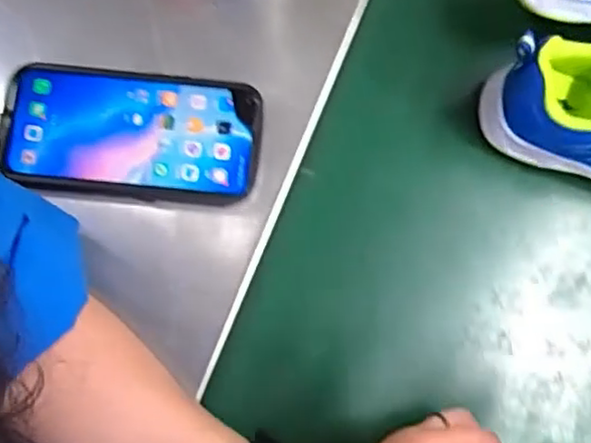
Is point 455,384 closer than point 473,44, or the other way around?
point 455,384

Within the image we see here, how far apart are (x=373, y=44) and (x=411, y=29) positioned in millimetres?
34

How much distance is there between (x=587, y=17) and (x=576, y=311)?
19.1 cm

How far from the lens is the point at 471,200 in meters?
0.451

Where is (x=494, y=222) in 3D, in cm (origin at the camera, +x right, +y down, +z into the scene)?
(13.5, 0.1, 45.0)

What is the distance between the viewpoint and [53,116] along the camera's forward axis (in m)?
0.403

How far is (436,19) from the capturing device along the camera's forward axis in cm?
47.2

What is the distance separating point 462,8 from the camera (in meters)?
0.488

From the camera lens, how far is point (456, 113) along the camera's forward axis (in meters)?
0.456

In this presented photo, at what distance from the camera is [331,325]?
1.424 feet

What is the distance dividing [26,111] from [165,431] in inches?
8.53

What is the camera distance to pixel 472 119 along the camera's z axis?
45.7cm

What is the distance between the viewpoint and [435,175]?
0.451m

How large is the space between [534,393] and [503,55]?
0.758ft

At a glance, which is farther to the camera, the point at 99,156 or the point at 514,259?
the point at 514,259

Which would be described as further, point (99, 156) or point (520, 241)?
point (520, 241)

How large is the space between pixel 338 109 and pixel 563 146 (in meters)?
0.144

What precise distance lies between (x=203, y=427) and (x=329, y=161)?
193 mm

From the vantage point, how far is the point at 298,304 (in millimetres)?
433

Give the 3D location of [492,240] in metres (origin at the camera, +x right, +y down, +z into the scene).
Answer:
(0.134, 0.013, 0.448)

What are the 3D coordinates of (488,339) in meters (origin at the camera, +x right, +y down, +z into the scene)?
(0.127, 0.078, 0.435)
